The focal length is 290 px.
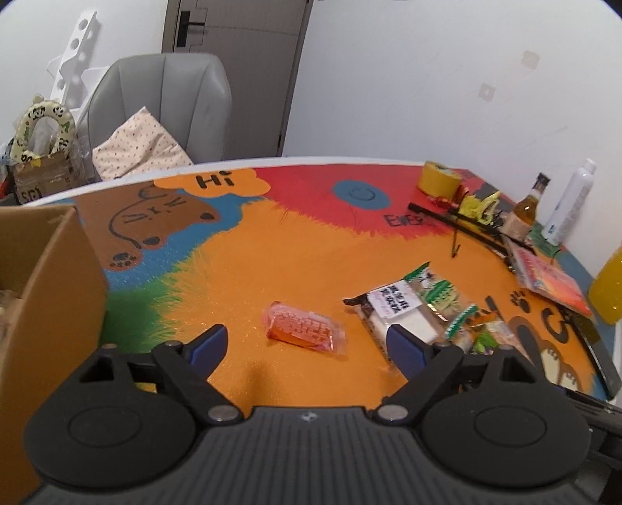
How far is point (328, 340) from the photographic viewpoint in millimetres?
213

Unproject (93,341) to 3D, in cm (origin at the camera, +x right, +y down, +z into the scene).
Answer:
(-14.4, 5.4, 14.9)

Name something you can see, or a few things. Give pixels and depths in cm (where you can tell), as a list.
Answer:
- brown glass bottle (523, 214)
- grey chair (163, 105): 76.1 cm
- yellow tape roll (439, 180): 48.0 cm
- orange snack packet (304, 331): 21.4 cm
- cardboard box (47, 303)
- white spray bottle (570, 204)

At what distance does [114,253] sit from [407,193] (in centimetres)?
45.9

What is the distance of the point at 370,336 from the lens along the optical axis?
9.52 inches

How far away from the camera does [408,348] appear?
0.390 ft

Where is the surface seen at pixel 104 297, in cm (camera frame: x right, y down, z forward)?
(-15.0, 2.7, 17.4)

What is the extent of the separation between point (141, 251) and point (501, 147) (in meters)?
0.933

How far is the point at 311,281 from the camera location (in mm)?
280

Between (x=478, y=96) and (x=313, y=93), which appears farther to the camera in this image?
(x=313, y=93)

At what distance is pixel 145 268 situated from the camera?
248 millimetres

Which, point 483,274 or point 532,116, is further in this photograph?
point 532,116

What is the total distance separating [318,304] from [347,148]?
1.277 meters

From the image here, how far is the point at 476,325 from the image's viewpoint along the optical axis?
0.248m

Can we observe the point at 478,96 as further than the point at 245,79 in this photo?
No

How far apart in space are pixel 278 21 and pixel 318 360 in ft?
6.326

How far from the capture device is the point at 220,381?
0.187 meters

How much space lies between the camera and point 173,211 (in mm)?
321
